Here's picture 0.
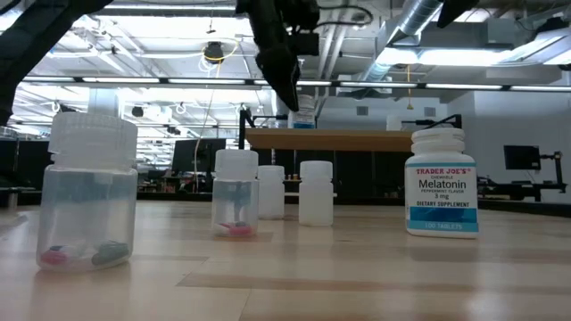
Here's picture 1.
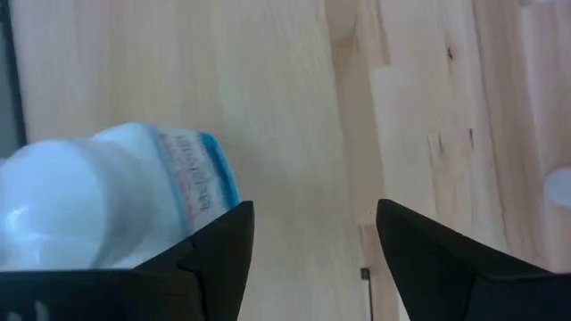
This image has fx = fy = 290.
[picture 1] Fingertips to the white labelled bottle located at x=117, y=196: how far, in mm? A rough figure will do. 66
